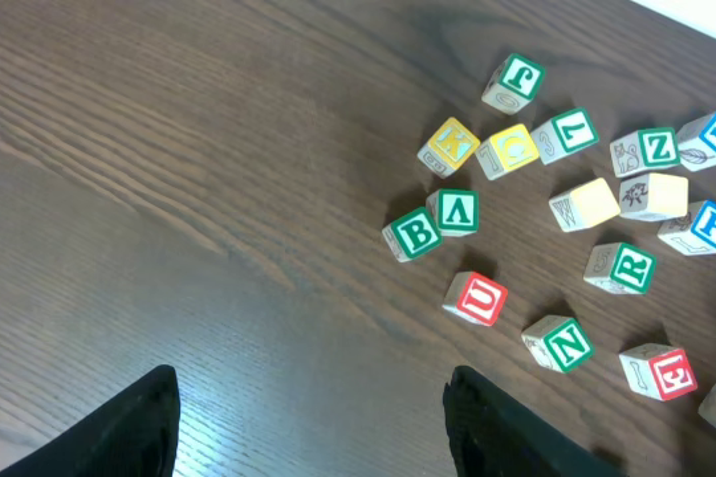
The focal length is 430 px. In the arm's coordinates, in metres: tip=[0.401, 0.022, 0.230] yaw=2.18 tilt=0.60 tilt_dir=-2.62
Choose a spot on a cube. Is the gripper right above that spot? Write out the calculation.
Cube: at (655, 363)
Going straight down, the gripper lands at: (289, 325)
Gap right in the image ≈ 0.264 m
Gap up in the image ≈ -0.024 m
Image right, in the arm's axes = (cos(yaw), sin(yaw)) = (cos(2.18), sin(2.18)) = (-0.572, 0.820)
Image up, in the arm's axes = (-sin(yaw), cos(yaw)) = (-0.820, -0.572)
Move = gap right * image right + gap up * image up = 0.264 * (-0.572, 0.820) + (-0.024) * (-0.820, -0.572) = (-0.131, 0.230) m
New position = tip + move = (0.401, 0.022) + (-0.131, 0.230) = (0.270, 0.252) m
Length of the move = sqrt((-0.131)^2 + 0.230^2) = 0.265 m
Lined up (within 0.02 m)? 0.265 >= 0.02, so no
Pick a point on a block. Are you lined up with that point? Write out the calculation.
Block: at (585, 206)
Going straight down, the gripper lands at: (289, 325)
Gap right in the image ≈ 0.218 m
Gap up in the image ≈ 0.091 m
Image right, in the arm's axes = (cos(yaw), sin(yaw)) = (cos(2.18), sin(2.18)) = (-0.572, 0.820)
Image up, in the arm's axes = (-sin(yaw), cos(yaw)) = (-0.820, -0.572)
Move = gap right * image right + gap up * image up = 0.218 * (-0.572, 0.820) + 0.091 * (-0.820, -0.572) = (-0.199, 0.127) m
New position = tip + move = (0.401, 0.022) + (-0.199, 0.127) = (0.202, 0.149) m
Length of the move = sqrt((-0.199)^2 + 0.127^2) = 0.236 m
Lined up (within 0.02 m)? 0.236 >= 0.02, so no
